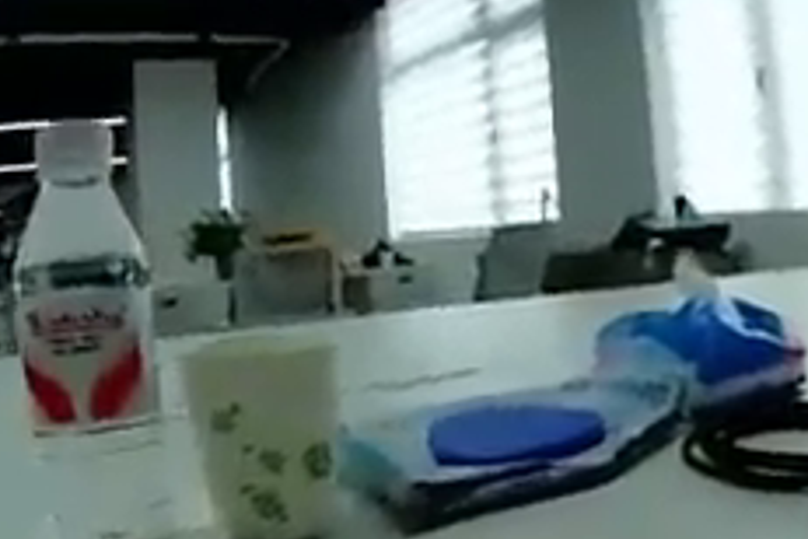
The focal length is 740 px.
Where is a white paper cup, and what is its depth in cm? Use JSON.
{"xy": [257, 393], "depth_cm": 29.5}
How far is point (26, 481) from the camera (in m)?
0.391
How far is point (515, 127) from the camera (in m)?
3.988
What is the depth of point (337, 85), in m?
5.515
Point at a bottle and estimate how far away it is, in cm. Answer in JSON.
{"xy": [78, 264], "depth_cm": 25.3}
